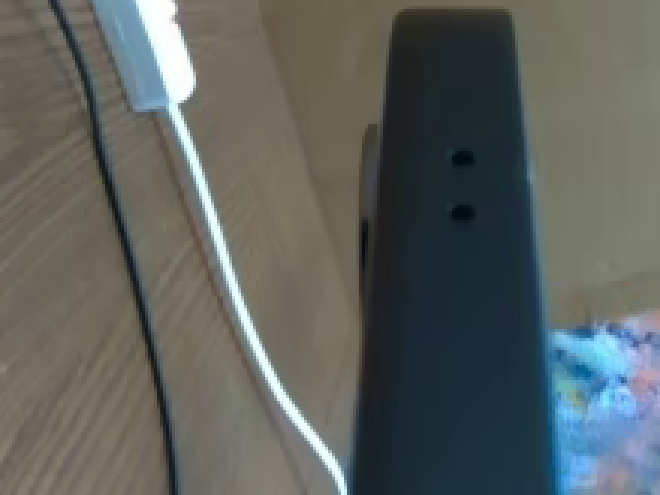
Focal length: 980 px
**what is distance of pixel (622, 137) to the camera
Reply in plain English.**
Measured from the camera, pixel (622, 137) is 95.0 centimetres away.

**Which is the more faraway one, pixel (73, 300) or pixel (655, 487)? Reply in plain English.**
Of pixel (73, 300) and pixel (655, 487), the one sitting further away is pixel (655, 487).

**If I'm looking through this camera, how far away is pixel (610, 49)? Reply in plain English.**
The photo places pixel (610, 49) at a depth of 92.7 centimetres.

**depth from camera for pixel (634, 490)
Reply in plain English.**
Measured from the camera, pixel (634, 490) is 107.7 centimetres away.

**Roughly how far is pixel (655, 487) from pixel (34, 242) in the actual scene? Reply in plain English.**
The 3D distance between pixel (655, 487) and pixel (34, 242) comes to 86.2 centimetres.

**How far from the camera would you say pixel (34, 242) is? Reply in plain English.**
In this image, the depth of pixel (34, 242) is roughly 42.6 centimetres.

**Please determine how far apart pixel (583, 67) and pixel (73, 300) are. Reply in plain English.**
In the real scene, pixel (583, 67) and pixel (73, 300) are separated by 63.5 centimetres, point to point.

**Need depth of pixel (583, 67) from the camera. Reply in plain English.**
Measured from the camera, pixel (583, 67) is 93.4 centimetres away.

